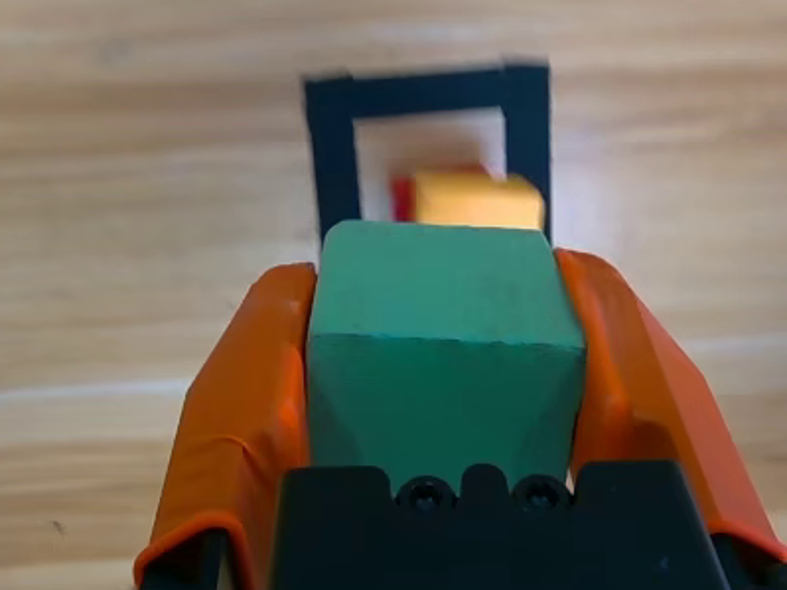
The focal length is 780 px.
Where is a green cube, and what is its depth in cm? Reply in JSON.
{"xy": [442, 344], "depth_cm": 11.2}
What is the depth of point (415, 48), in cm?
32.6
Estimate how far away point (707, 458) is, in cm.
9.1
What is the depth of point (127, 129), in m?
0.331
